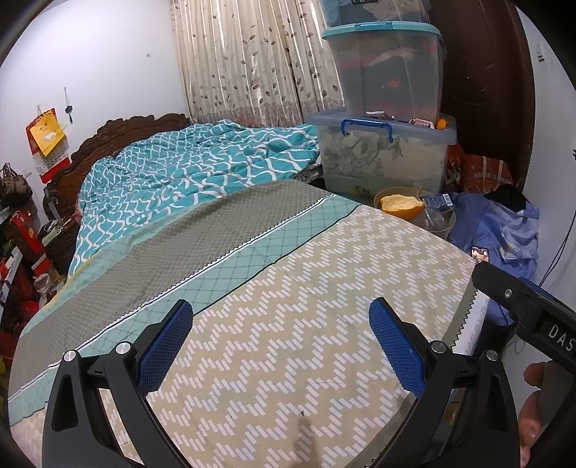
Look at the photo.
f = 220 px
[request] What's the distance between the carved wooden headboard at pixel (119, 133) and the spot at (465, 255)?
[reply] 256.1 cm.
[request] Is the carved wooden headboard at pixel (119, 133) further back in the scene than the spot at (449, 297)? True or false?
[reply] True.
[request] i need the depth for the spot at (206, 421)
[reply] 16.9 cm.
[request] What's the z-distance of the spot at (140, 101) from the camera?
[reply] 161.0 cm.
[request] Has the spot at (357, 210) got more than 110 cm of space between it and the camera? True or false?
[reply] False.
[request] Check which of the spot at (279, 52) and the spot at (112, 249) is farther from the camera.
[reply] The spot at (279, 52).
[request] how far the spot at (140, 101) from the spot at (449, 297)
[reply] 269.0 cm.
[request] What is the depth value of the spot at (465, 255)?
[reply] 28.6 cm.
